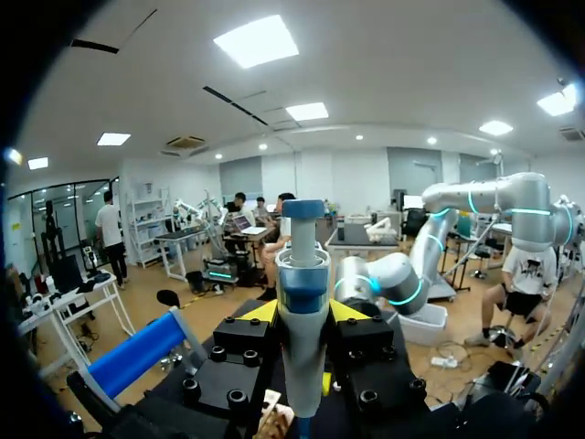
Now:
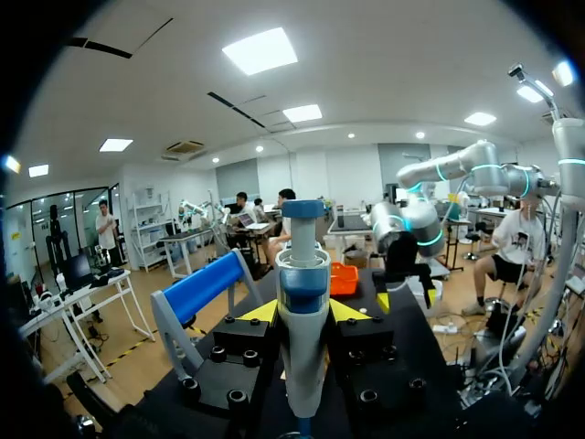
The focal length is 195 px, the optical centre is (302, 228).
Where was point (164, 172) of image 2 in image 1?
[165, 167]
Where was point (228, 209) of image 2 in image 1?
[225, 210]
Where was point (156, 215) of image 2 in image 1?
[155, 210]
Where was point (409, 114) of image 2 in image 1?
[421, 118]
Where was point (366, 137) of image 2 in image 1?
[374, 140]
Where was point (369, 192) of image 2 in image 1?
[376, 197]
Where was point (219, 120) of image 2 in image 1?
[219, 116]
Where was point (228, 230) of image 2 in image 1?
[225, 232]
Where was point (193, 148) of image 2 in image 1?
[194, 144]
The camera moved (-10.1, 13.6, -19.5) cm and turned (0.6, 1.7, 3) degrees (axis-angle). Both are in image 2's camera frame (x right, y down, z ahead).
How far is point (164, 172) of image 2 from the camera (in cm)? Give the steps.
Same point in image 1: (165, 167)
Lens distortion: too large to triangulate
Depth: about 411.5 cm
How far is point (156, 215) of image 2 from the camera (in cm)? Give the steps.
Same point in image 1: (155, 210)
Lens distortion: too large to triangulate
Depth: about 383.3 cm
